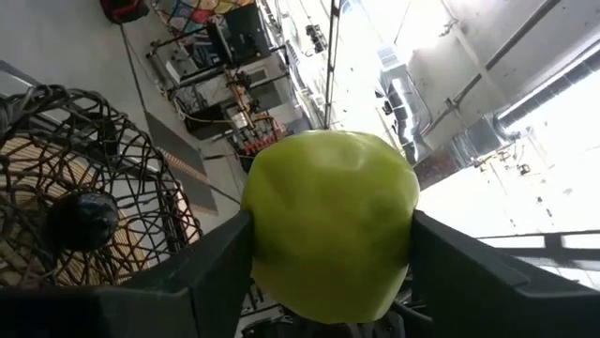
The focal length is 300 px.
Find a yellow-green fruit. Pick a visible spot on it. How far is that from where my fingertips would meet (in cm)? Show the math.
Where the fingertips would meet: at (330, 225), depth ≈ 11.0 cm
Yellow-green fruit: at (332, 192), depth ≈ 9.3 cm
Ahead = object depth − fingertip depth = 9.3 − 11.0 = -1.7 cm
Right of the fingertips ≈ -0.1 cm
Down from the fingertips ≈ -1.3 cm
Distance = √(ahead² + right² + down²) = √((-1.7)² + (-0.1)² + (-1.3)²) = 2.1 cm
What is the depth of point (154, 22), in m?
4.350
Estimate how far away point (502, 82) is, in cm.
262.7
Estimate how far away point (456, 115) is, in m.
3.377
